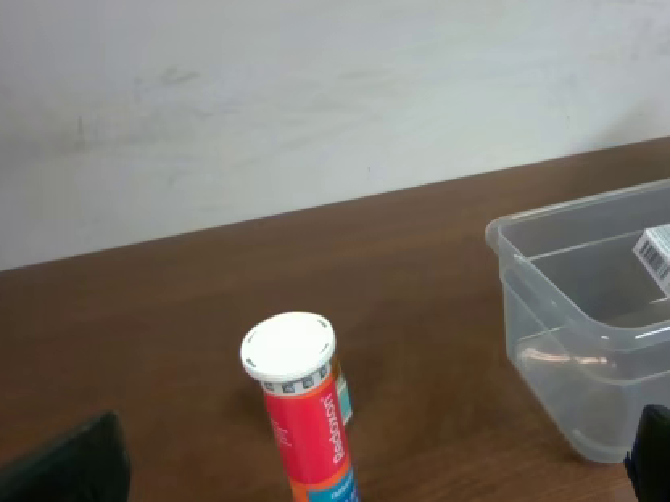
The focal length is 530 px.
(1) does the gripper's pointing line pass within 30 millimetres of the white cap at (289, 345)
Solution: no
(2) How far in front of the end effector tip, along its axis, is the white cap at (289, 345)? Reply in plain English.
Solution: 80 millimetres from the fingertips.
